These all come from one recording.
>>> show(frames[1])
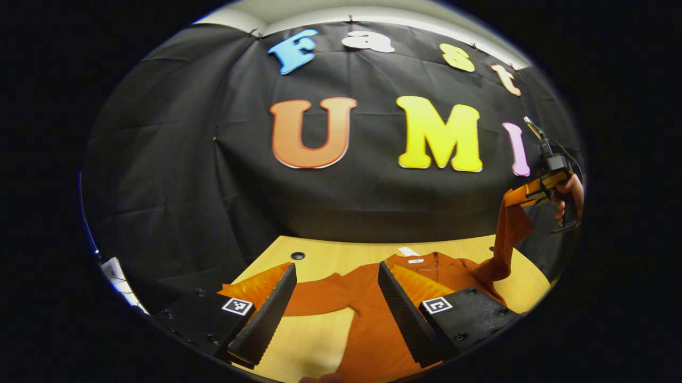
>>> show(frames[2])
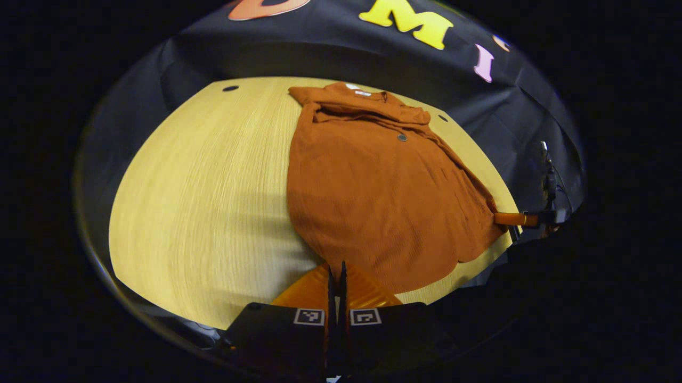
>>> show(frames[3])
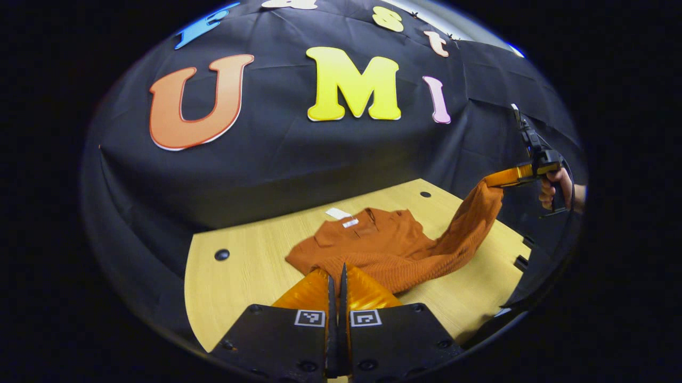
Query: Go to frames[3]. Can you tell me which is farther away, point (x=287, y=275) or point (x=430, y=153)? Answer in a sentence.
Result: From the camera's viewpoint, the farther of point (x=287, y=275) and point (x=430, y=153) is point (x=430, y=153).
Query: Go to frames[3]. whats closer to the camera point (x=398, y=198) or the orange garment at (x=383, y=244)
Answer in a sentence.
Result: Comparing point (x=398, y=198) and the orange garment at (x=383, y=244), the smaller distance from the camera belongs to the orange garment at (x=383, y=244).
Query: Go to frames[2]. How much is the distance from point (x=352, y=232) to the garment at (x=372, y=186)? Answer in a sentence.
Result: The distance of point (x=352, y=232) from the garment at (x=372, y=186) is about 88 mm.
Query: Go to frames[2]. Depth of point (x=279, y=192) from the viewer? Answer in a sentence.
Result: Measured from the camera, point (x=279, y=192) is 209 mm away.
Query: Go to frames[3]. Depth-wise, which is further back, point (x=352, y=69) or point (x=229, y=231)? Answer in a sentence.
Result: Of point (x=352, y=69) and point (x=229, y=231), the more distant from the viewpoint is point (x=229, y=231).
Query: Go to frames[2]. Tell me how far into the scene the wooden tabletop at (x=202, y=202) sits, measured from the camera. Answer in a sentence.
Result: The depth of the wooden tabletop at (x=202, y=202) is 174 mm.
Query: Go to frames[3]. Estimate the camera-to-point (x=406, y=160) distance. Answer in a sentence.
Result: The distance between the lens and point (x=406, y=160) is 700 mm.
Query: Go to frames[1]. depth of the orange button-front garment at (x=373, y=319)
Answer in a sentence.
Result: Looking through the camera, the orange button-front garment at (x=373, y=319) is about 288 mm away.
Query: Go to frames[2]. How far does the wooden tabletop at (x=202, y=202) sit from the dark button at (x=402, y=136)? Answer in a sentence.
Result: Going straight from the dark button at (x=402, y=136) to the wooden tabletop at (x=202, y=202) covers 408 mm.
